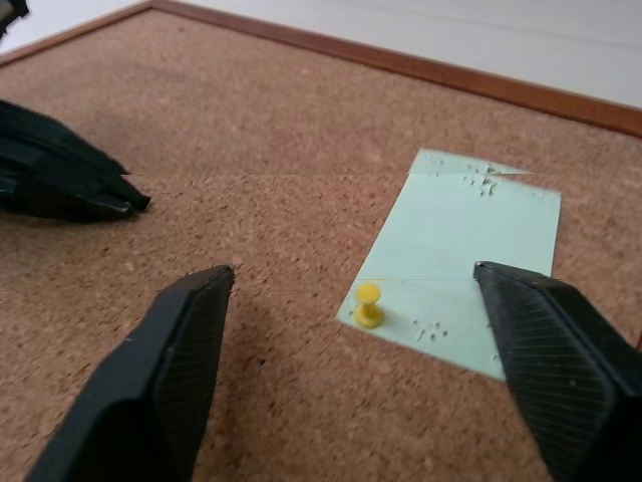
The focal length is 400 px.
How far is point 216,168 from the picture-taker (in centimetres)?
15.9

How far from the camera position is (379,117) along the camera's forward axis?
173mm

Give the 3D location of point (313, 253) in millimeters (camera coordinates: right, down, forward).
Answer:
(-1, 4, 124)

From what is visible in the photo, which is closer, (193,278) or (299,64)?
(193,278)

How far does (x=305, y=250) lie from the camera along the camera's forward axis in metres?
0.125

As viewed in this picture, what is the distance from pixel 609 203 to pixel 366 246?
0.081 metres

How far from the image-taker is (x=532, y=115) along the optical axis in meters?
0.164

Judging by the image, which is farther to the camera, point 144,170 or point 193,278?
point 144,170

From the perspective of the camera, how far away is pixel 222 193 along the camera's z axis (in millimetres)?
148

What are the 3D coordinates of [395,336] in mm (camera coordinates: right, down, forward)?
(21, 25, 102)

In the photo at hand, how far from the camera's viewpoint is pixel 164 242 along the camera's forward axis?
0.438ft

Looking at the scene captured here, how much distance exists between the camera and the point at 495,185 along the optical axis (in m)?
0.137

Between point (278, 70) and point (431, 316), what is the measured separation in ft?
0.541

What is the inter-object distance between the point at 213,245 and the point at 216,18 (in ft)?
0.711

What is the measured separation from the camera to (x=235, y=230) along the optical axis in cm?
13.4

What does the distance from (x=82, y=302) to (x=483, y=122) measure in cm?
16.3

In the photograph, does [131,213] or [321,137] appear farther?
[321,137]
